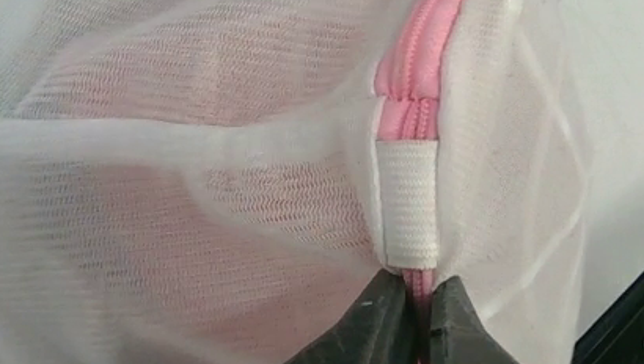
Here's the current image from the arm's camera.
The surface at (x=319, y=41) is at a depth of 9 in.
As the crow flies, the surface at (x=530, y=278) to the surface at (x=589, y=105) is 12 in.
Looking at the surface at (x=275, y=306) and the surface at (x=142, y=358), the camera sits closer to the surface at (x=275, y=306).
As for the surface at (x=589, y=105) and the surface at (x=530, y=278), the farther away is the surface at (x=589, y=105).
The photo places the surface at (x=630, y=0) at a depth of 19 in.
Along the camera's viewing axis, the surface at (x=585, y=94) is 17 in out.
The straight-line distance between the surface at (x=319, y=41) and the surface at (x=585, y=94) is 11 in.
